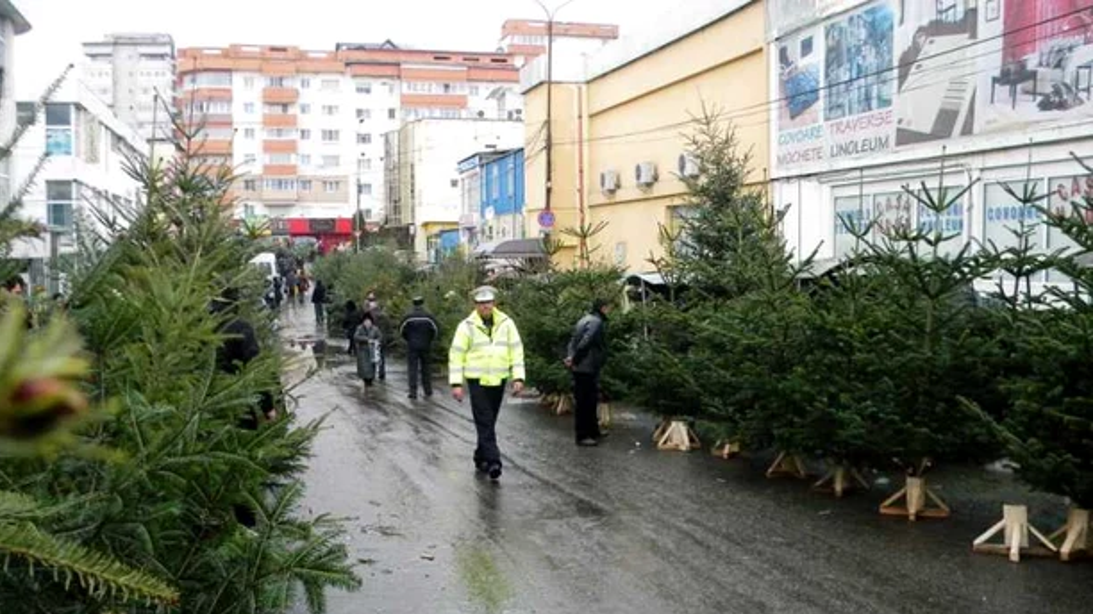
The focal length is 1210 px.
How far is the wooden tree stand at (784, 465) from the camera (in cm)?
1146.9
